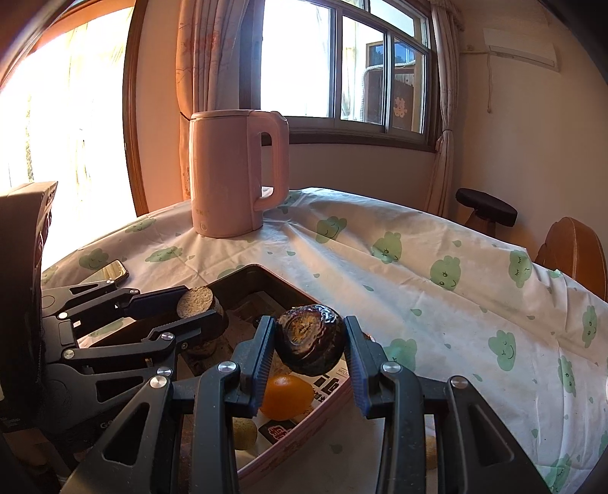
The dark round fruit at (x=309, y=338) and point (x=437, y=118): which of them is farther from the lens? point (x=437, y=118)
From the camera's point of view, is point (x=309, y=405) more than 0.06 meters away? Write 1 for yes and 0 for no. 1
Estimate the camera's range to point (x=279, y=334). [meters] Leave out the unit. 0.111
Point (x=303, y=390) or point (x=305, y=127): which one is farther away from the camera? point (x=305, y=127)
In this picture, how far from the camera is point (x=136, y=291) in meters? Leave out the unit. 0.137
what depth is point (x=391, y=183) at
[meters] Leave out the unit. 1.651
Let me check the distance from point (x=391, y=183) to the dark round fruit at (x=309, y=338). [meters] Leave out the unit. 1.801
